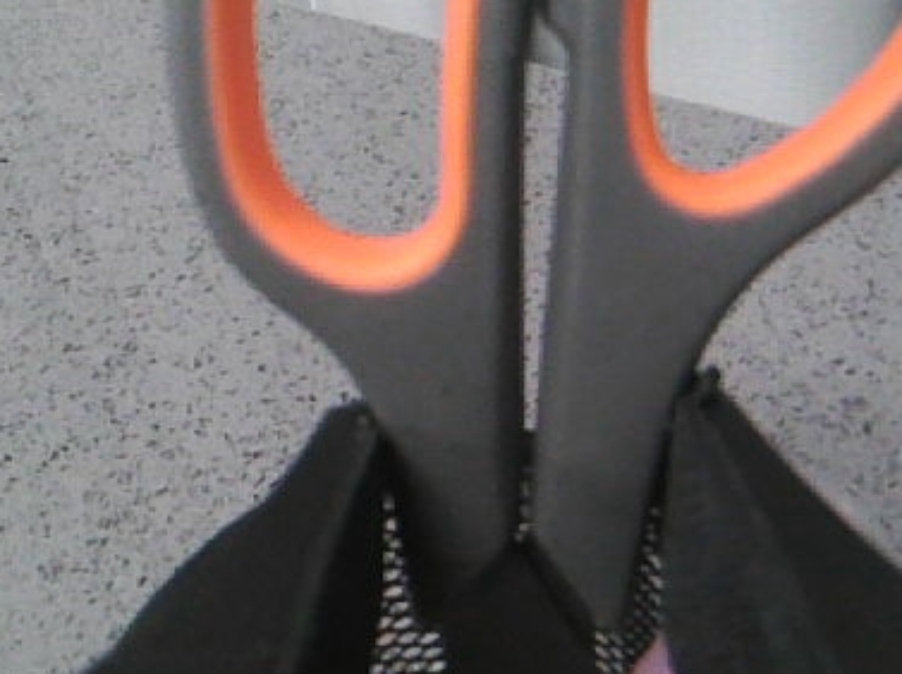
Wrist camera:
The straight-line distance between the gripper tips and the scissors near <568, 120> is 4 centimeters.
